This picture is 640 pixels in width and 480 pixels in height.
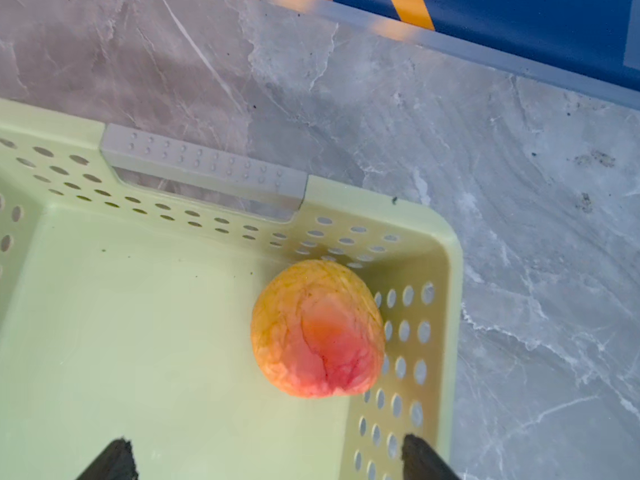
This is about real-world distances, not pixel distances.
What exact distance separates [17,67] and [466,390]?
0.325 meters

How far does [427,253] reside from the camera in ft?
0.551

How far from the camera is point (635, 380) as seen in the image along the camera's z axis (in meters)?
0.259

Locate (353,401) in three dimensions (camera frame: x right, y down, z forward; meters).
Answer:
(0.016, 0.082, 0.210)

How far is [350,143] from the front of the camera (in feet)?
0.820

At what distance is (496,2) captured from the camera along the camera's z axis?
11.27 inches

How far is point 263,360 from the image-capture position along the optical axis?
165mm

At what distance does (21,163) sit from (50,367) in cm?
9.8

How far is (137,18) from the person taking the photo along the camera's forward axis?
234mm

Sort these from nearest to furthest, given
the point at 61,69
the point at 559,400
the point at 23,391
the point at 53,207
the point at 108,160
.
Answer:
the point at 108,160, the point at 23,391, the point at 53,207, the point at 61,69, the point at 559,400

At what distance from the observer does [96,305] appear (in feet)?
0.618

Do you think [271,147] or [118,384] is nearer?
[118,384]

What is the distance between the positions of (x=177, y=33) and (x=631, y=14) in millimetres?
302

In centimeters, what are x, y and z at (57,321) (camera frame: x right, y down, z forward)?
(-14.0, 4.0, 18.2)

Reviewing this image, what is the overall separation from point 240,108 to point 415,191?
12.2 cm

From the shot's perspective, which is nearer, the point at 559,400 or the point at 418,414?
the point at 418,414

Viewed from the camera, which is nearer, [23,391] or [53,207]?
[23,391]

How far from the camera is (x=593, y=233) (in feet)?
0.908

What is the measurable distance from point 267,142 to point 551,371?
0.216m

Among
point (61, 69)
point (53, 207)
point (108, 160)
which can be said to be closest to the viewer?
point (108, 160)

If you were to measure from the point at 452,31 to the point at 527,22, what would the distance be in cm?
4.9

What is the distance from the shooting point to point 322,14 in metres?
0.270

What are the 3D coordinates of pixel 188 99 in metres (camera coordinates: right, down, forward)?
(-0.084, -0.083, 0.231)
